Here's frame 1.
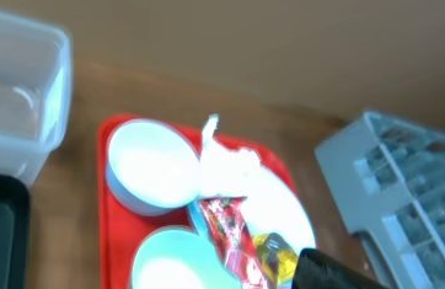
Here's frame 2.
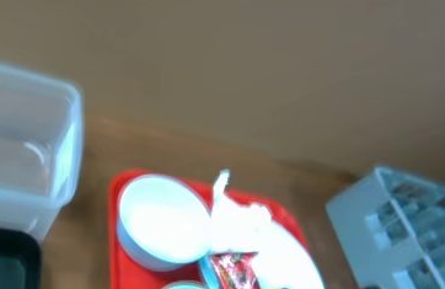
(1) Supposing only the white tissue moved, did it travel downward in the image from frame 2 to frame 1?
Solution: no
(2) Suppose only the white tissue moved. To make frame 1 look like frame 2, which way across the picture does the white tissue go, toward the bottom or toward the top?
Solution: toward the bottom
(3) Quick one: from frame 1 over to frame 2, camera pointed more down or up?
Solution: up
